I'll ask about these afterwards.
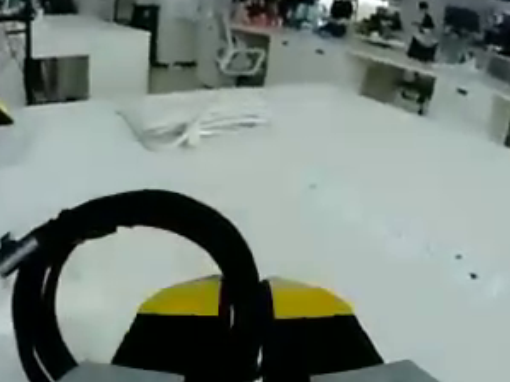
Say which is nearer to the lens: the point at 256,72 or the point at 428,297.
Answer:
the point at 428,297
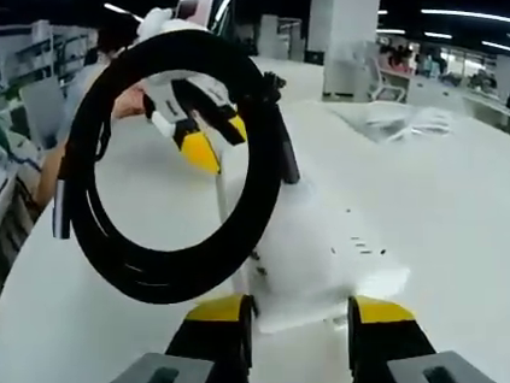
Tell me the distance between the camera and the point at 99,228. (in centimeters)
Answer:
about 9.6 cm
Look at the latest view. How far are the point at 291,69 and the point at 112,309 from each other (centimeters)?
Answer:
about 202.7 cm
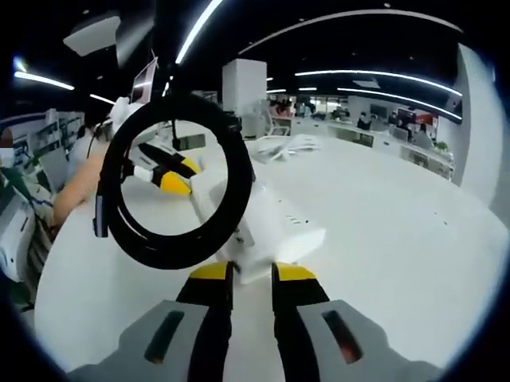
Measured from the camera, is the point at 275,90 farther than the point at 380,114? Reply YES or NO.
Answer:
YES
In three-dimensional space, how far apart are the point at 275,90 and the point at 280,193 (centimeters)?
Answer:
about 571.0 cm
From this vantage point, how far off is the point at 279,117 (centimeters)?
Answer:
about 317.0 cm
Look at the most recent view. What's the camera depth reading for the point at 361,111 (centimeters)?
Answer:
about 408.6 cm
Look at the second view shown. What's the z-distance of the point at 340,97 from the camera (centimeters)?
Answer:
about 405.5 cm
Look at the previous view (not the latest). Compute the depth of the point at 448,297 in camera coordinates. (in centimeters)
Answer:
about 12.3 cm
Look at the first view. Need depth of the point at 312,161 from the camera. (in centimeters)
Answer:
about 54.1 cm
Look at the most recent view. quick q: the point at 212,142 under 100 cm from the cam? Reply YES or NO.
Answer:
NO
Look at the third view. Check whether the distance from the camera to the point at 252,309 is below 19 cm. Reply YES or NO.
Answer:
YES
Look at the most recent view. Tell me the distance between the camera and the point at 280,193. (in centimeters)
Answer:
about 26.4 cm
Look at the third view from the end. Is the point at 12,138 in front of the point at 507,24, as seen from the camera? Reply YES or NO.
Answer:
YES
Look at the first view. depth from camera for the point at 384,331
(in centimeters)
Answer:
about 25.5 cm
